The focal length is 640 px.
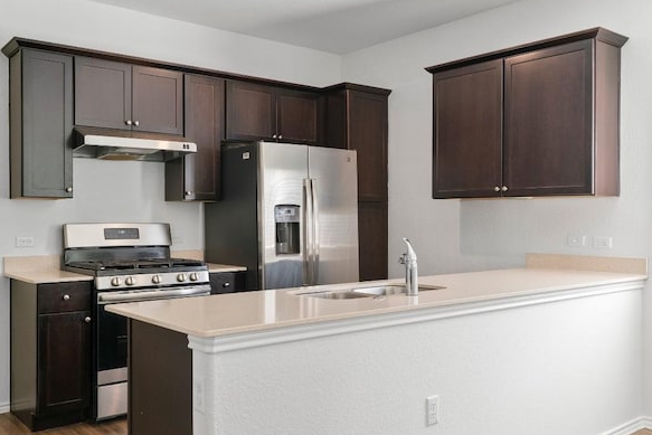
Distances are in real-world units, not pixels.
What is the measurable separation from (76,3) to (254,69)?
59.1 inches

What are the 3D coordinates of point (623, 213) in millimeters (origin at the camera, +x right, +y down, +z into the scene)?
(1798, -27, 3842)

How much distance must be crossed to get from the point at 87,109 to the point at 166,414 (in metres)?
2.52

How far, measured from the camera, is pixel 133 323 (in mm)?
2550

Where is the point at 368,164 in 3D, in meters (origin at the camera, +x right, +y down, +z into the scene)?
(0.36, -0.44, 5.33)

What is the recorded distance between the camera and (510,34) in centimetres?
454

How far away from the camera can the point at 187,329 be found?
1990 mm

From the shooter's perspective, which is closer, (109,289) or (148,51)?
(109,289)

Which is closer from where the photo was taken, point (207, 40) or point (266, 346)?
point (266, 346)

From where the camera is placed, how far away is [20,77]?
3891mm

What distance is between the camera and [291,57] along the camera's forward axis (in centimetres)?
564

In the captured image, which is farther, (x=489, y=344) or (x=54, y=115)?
(x=54, y=115)

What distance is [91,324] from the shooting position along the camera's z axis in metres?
3.83

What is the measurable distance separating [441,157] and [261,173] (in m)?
1.26

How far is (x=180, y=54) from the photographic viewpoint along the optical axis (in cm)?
493

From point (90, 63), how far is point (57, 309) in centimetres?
160

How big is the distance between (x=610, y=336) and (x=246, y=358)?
237 centimetres

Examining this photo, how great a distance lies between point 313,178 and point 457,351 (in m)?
2.31

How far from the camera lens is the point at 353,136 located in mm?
5241

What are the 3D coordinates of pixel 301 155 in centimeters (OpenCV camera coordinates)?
(-18, -45, 471)

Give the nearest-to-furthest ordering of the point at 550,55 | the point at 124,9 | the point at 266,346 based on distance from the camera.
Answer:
the point at 266,346 → the point at 550,55 → the point at 124,9

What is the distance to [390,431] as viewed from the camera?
2480 millimetres

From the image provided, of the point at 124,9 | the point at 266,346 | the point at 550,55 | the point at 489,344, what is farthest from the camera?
the point at 124,9
